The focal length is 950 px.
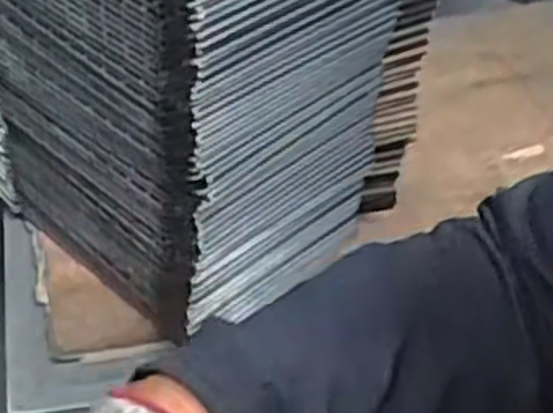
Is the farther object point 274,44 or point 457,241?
point 274,44

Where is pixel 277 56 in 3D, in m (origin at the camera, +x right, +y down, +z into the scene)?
(0.001, -0.091, 0.575)

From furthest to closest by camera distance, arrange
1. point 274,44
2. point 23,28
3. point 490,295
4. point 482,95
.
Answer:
point 482,95 > point 23,28 > point 274,44 > point 490,295

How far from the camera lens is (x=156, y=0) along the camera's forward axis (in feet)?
1.672

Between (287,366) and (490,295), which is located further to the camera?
(490,295)

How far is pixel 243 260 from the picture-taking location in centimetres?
67.6

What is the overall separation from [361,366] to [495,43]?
69.7 cm

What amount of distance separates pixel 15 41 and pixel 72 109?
6.7 cm

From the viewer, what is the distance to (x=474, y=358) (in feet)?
1.447

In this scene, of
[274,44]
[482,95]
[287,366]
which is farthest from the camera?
[482,95]

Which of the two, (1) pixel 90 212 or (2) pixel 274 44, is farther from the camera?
(1) pixel 90 212

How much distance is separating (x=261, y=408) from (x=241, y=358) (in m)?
0.021

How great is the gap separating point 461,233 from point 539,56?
61.7cm

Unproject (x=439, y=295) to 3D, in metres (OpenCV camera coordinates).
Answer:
(0.073, 0.040, 0.443)

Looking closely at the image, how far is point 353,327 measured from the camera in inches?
16.69

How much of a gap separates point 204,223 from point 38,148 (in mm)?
187

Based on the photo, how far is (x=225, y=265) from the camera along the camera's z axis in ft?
2.158

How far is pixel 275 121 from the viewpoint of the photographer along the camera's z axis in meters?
0.617

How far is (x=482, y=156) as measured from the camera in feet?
2.947

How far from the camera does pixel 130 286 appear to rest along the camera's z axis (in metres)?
0.706

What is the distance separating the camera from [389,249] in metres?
0.479

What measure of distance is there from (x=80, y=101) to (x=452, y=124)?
433 millimetres

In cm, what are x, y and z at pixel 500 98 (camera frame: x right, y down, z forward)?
(22.5, -11.0, 98.7)
